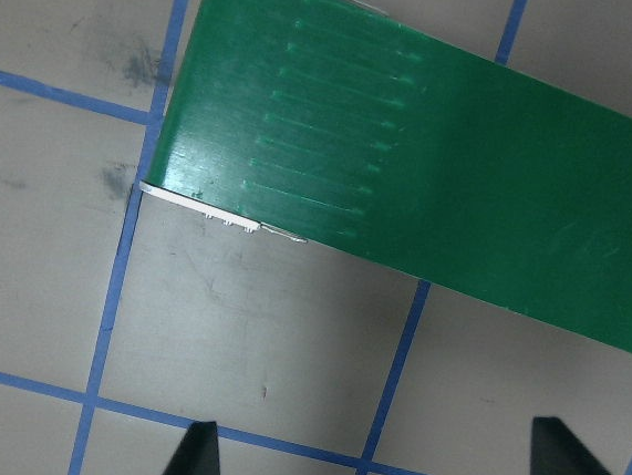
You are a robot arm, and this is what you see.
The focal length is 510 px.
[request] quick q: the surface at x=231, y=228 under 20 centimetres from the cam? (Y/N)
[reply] N.
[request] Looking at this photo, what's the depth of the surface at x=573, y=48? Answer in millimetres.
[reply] Somewhere near 393 millimetres.
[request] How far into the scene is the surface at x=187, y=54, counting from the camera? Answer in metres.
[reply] Somewhere near 0.324 metres.
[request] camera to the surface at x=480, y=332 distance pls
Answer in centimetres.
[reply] Roughly 43.0 centimetres.
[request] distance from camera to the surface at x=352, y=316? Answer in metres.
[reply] Close to 0.426 metres.
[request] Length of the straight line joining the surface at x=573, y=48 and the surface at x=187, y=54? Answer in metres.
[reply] Just about 0.291 metres.
